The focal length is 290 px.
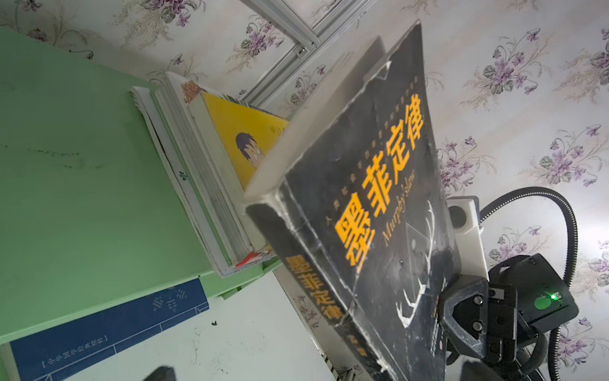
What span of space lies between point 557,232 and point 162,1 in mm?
850

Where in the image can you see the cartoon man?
[243, 136]

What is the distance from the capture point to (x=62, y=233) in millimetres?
178

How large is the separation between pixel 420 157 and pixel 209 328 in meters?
0.50

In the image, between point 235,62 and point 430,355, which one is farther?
point 235,62

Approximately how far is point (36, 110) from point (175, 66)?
0.42 meters

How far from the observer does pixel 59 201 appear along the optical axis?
0.19 m

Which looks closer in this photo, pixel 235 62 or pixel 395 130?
pixel 395 130

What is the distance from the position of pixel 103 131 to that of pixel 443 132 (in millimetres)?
646

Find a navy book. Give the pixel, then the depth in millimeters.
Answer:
(103,339), 276 millimeters

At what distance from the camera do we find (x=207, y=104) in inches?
10.58

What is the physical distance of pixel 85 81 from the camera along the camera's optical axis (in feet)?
0.83

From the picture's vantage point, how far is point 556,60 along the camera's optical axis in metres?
0.58

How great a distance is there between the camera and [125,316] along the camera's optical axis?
0.986 ft

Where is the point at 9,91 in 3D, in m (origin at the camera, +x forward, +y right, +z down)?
(0.201, -0.185, -0.057)

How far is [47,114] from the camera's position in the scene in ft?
0.69

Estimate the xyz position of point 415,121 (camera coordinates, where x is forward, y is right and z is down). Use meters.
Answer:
(0.179, 0.069, -0.039)

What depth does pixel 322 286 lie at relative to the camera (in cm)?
11.4
